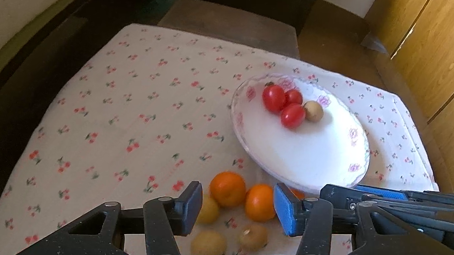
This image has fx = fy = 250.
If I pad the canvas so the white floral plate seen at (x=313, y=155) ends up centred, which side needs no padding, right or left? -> left
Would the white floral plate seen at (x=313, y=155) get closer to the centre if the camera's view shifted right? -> yes
